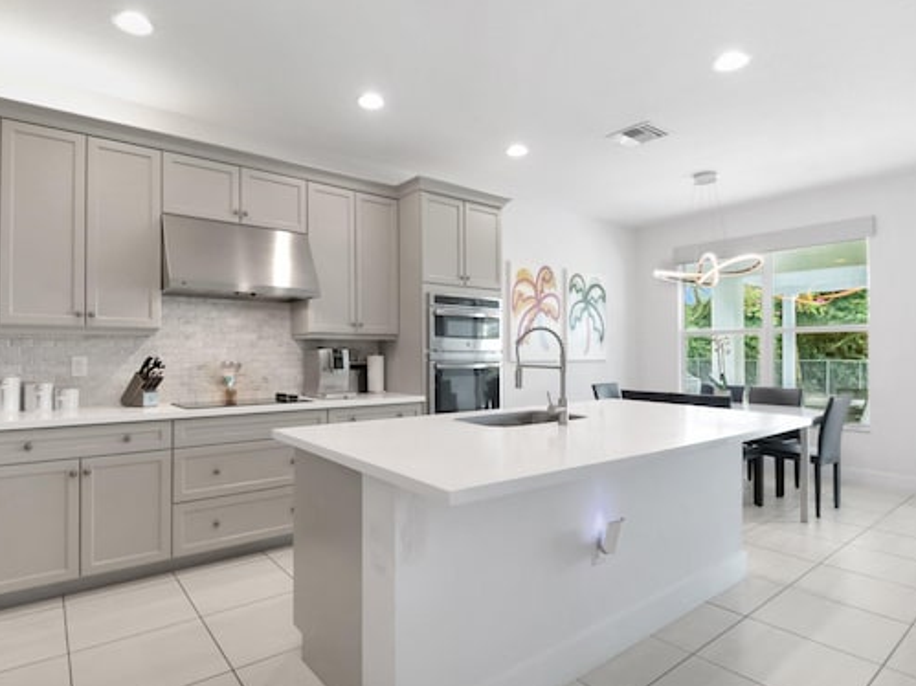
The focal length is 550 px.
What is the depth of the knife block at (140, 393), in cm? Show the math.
Edges: (120, 398), (157, 398)
Real size ≈ 22.1 cm
Size in the image = 157 - 120 = 37 px
Distance from the camera = focal length × real size / size in the image = 550 × 22.1 / 37 = 328.5 cm
